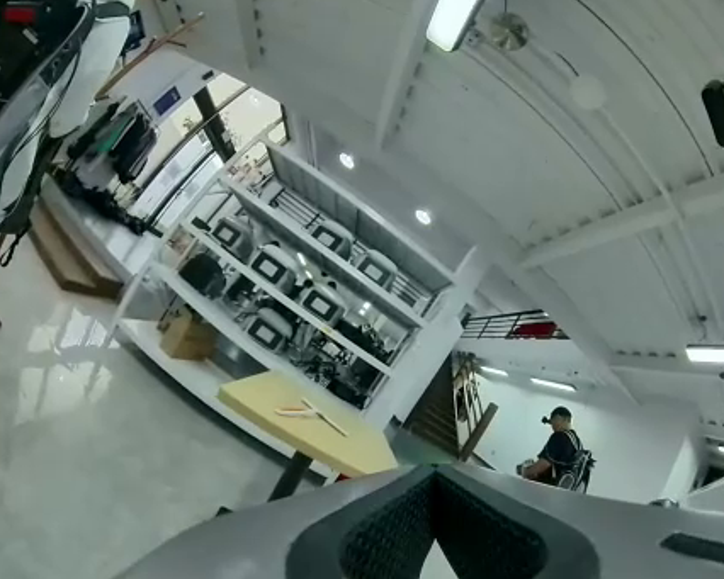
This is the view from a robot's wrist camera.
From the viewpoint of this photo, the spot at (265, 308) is 1.808 m away.
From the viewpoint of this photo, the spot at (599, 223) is 1.393 m away.
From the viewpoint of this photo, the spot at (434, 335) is 1.876 m away.
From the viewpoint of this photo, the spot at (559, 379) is 3.376 m away.
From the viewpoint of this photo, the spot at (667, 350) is 1.369 m away.
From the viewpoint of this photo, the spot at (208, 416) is 1.584 m away.
